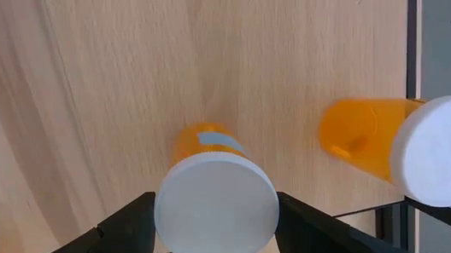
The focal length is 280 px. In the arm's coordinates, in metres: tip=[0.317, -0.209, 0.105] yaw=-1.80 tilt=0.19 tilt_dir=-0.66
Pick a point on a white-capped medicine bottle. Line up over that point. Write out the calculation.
White-capped medicine bottle: pixel (214, 204)
Where the gripper would land: (217, 201)
Offset right in the image ≈ -0.004 m
Offset up in the image ≈ 0.004 m
Image right, in the arm's axes = (cos(yaw), sin(yaw)) = (cos(-1.80), sin(-1.80)) = (-0.227, -0.974)
Image up, in the arm's axes = (-sin(yaw), cos(yaw)) = (0.974, -0.227)
Move = offset right × image right + offset up × image up = -0.004 × (-0.227, -0.974) + 0.004 × (0.974, -0.227) = (0.005, 0.003) m
New position = tip + move = (0.317, -0.209) + (0.005, 0.003) = (0.322, -0.206) m
Length of the move = √(0.005² + 0.003²) = 0.006 m
Already lined up (within 0.02 m)? 0.006 < 0.02, so yes
